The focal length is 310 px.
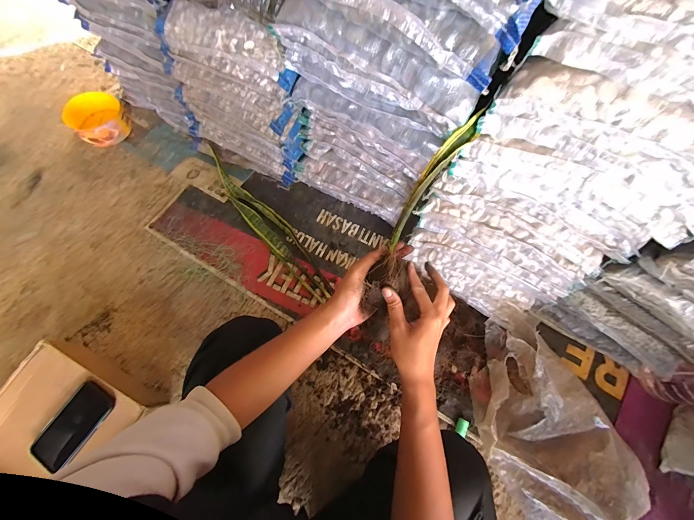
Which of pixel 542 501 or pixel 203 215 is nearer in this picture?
pixel 542 501

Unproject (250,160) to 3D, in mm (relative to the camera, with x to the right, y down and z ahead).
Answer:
(-267, -277, 859)

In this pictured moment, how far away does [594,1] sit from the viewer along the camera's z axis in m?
0.319

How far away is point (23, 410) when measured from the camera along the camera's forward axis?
0.599 metres

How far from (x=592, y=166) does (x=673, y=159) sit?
78 mm

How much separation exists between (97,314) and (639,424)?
1.325 m

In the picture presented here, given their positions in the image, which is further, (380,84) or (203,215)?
(203,215)

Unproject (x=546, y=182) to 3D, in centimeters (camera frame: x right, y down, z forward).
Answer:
(30.6, -11.9, 47.4)

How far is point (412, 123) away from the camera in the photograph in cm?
54.5

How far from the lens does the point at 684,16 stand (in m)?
0.297

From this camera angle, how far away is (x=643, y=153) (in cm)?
39.2

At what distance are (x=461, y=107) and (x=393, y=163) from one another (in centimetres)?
26.5

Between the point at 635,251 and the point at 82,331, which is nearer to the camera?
the point at 635,251

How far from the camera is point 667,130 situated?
0.360m

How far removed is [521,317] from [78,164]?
124.7 cm

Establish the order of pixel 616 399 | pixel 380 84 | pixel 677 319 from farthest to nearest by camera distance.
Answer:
pixel 616 399, pixel 677 319, pixel 380 84

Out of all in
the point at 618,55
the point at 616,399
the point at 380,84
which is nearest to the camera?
the point at 618,55

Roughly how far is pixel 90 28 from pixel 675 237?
1285mm

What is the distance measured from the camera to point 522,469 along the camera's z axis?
2.027 ft

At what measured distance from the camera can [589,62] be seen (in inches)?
14.28

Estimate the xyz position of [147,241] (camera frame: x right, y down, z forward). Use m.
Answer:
(-0.520, -0.048, 0.806)

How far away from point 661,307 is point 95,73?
1.594 metres

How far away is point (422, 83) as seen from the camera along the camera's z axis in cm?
43.9
